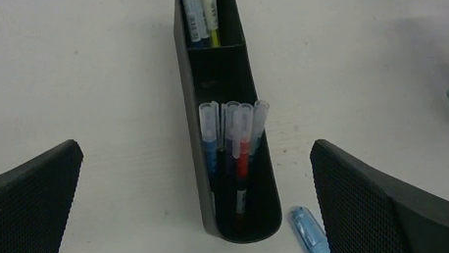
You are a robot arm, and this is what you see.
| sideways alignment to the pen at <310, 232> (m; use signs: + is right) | 0.10 |
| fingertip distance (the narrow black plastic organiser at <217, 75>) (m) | 0.22 |
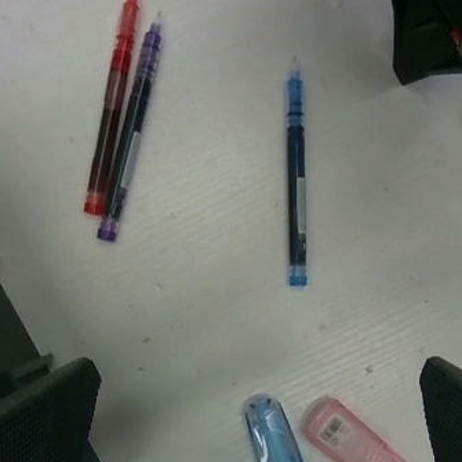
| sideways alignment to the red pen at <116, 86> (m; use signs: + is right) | -0.08 |
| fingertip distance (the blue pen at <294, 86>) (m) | 0.20 |
